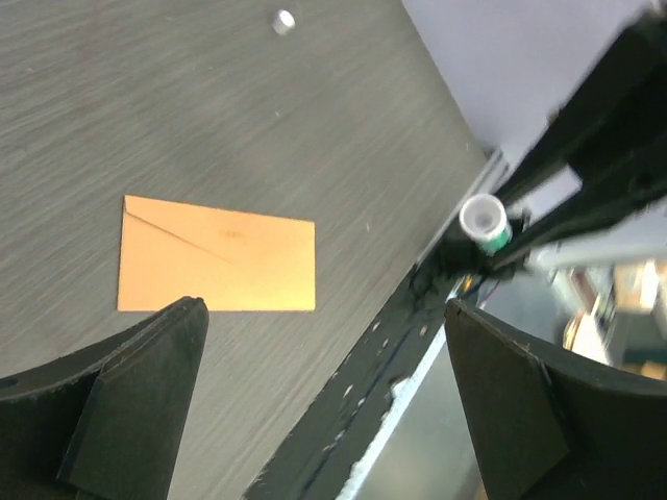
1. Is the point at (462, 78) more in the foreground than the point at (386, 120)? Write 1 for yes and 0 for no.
0
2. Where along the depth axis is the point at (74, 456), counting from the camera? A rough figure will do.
7 centimetres.
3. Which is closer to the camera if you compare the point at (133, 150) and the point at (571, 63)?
The point at (133, 150).
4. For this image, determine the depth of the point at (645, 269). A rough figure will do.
104 centimetres.
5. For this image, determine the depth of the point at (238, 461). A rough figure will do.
42 centimetres.
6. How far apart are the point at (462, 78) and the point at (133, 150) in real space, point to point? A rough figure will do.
61 centimetres.
